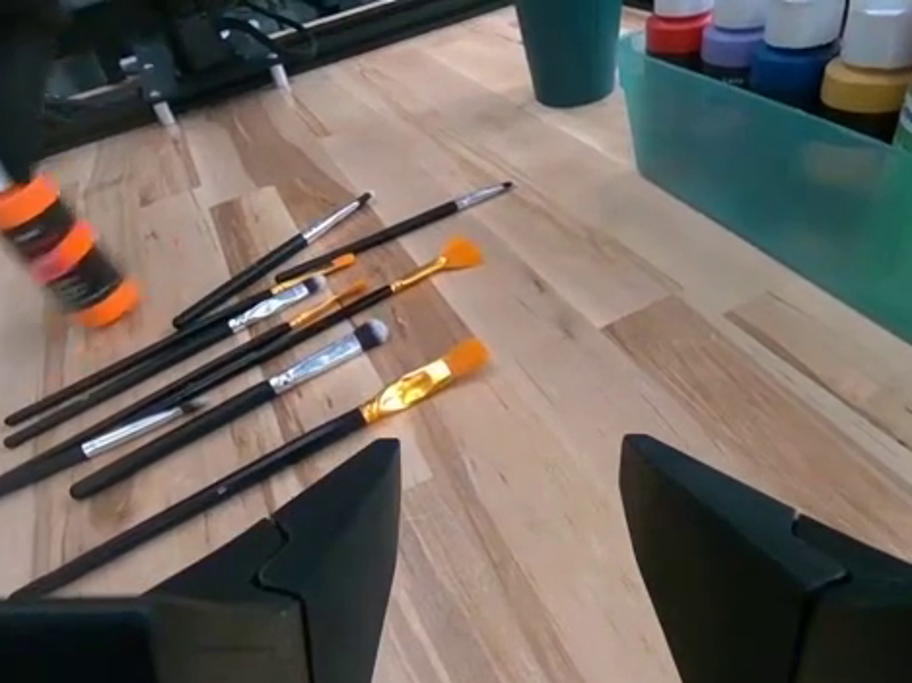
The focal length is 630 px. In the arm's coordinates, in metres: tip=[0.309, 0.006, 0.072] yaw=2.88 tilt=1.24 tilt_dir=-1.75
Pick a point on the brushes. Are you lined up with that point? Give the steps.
Brushes: at (234, 370)
Where the gripper would land if lowered vertically: (577, 668)
Gap right in the picture: about -0.131 m
Gap up in the picture: about 0.134 m
Picture right, in the arm's axes = (cos(yaw), sin(yaw)) = (cos(2.88), sin(2.88)) = (-0.966, 0.259)
Picture up, in the arm's axes = (-sin(yaw), cos(yaw)) = (-0.259, -0.966)
Move = gap right * picture right + gap up * picture up = -0.131 * (-0.966, 0.259) + 0.134 * (-0.259, -0.966) = (0.092, -0.163) m
Target = tip + move = (0.309, 0.006) + (0.092, -0.163) = (0.401, -0.157) m
Distance to move = sqrt(0.092^2 + (-0.163)^2) = 0.187 m
Lined up (within 0.02 m)? 0.187 >= 0.02, so no
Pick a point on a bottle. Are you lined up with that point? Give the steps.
Bottle: at (59, 244)
Where the gripper would land if lowered vertically: (577, 668)
Gap right in the picture: about -0.210 m
Gap up in the picture: about 0.184 m
Picture right, in the arm's axes = (cos(yaw), sin(yaw)) = (cos(2.88), sin(2.88)) = (-0.966, 0.259)
Picture up, in the arm's axes = (-sin(yaw), cos(yaw)) = (-0.259, -0.966)
Move = gap right * picture right + gap up * picture up = -0.210 * (-0.966, 0.259) + 0.184 * (-0.259, -0.966) = (0.155, -0.232) m
Target = tip + move = (0.309, 0.006) + (0.155, -0.232) = (0.464, -0.226) m
Distance to move = sqrt(0.155^2 + (-0.232)^2) = 0.279 m
Lined up (within 0.02 m)? 0.279 >= 0.02, so no
